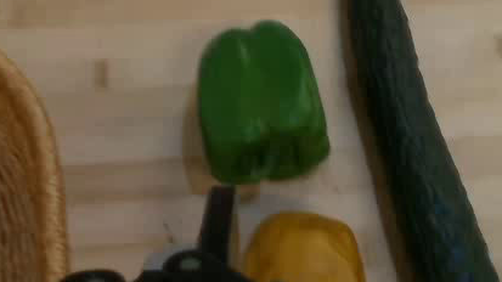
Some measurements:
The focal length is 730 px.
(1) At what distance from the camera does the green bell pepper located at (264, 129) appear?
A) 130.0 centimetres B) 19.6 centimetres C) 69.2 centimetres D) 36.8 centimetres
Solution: D) 36.8 centimetres
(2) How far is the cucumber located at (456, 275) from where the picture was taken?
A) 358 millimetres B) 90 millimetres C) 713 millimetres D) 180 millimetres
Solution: A) 358 millimetres
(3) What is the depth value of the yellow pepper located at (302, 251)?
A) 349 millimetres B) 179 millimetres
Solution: A) 349 millimetres
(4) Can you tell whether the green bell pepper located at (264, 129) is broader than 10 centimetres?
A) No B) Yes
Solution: A) No
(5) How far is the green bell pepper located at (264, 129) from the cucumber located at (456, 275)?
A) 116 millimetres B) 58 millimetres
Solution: A) 116 millimetres
